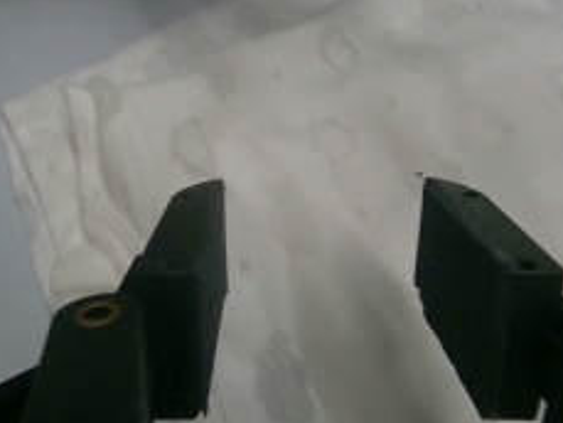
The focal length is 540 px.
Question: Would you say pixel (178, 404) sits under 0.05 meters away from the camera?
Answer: No

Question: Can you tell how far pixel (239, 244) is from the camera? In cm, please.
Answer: 15 centimeters

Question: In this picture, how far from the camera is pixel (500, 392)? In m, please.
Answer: 0.08 meters

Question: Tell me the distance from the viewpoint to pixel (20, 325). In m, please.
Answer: 0.15 meters

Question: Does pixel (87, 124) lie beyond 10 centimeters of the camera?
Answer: Yes

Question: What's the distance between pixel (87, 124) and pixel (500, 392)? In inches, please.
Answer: 6 inches

